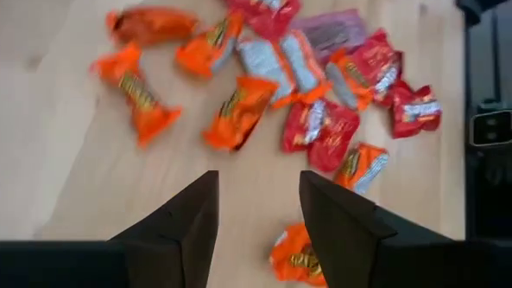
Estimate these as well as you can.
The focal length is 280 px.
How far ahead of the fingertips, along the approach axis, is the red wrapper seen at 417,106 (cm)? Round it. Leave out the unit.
21
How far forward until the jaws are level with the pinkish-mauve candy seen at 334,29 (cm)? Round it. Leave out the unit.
24
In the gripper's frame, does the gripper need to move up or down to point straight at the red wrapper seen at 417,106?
down
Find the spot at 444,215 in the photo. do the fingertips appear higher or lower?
higher
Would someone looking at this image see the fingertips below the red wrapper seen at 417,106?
yes
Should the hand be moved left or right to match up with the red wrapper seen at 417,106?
right
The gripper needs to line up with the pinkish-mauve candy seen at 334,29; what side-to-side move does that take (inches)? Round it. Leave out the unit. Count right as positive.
4
